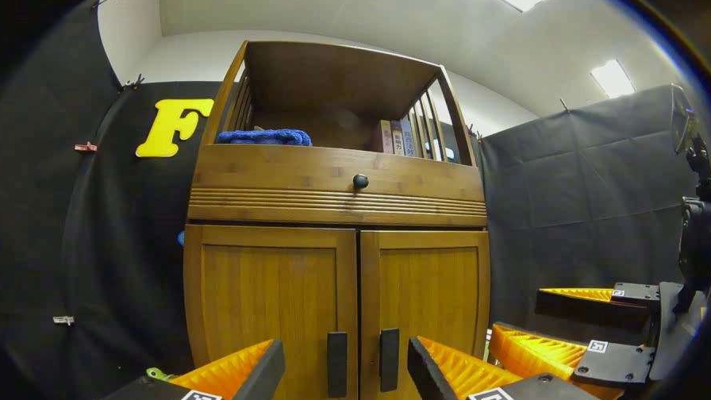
(1) Work out how far the spot at pixel (x=271, y=56) is from the camera's viewpoint.
(A) 0.96 meters (B) 1.45 meters (C) 0.64 meters (D) 0.42 meters
Solution: (C) 0.64 meters
(2) Pick the nearer of the spot at pixel (x=371, y=121) and the shoe cabinet at pixel (x=337, y=244).
(A) the shoe cabinet at pixel (x=337, y=244) (B) the spot at pixel (x=371, y=121)
Solution: (A) the shoe cabinet at pixel (x=337, y=244)
(3) Estimate how far the spot at pixel (x=271, y=56) lies from the shoe cabinet at pixel (x=337, y=244) in the physical scene.
(A) 0.44 meters (B) 0.67 meters (C) 1.01 meters (D) 0.29 meters
Solution: (B) 0.67 meters
(4) Could you estimate how far the spot at pixel (x=283, y=202) is from the camera?
(A) 0.71 meters (B) 1.27 meters (C) 0.40 meters (D) 0.22 meters
Solution: (C) 0.40 meters
(5) What's the depth to the spot at pixel (x=359, y=282)?
(A) 0.40 meters (B) 1.21 meters (C) 0.69 meters (D) 0.23 meters
Solution: (A) 0.40 meters
(6) So how far away from us is the spot at pixel (x=256, y=240) in this picture?
(A) 0.26 meters (B) 0.37 meters (C) 0.18 meters (D) 0.52 meters
Solution: (B) 0.37 meters
